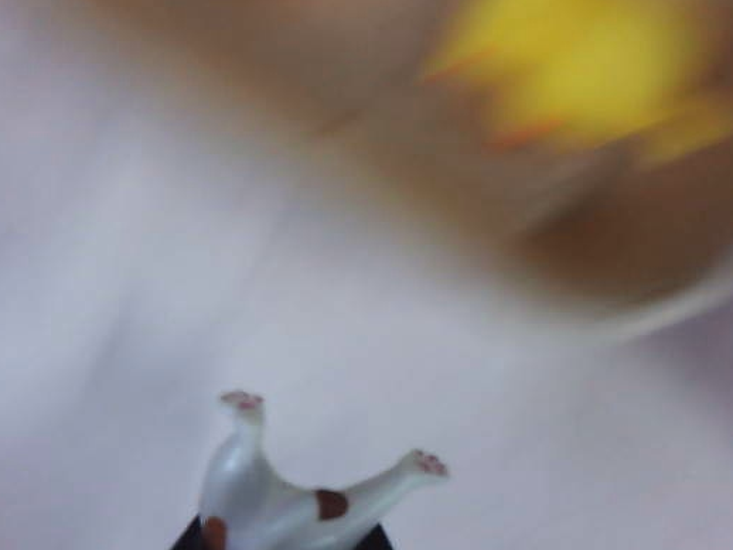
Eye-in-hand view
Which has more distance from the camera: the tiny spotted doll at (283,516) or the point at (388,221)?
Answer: I'd go with the point at (388,221).
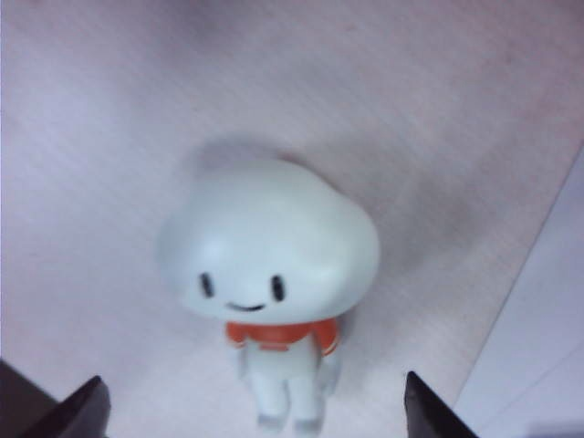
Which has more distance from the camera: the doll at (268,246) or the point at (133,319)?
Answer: I'd go with the point at (133,319).
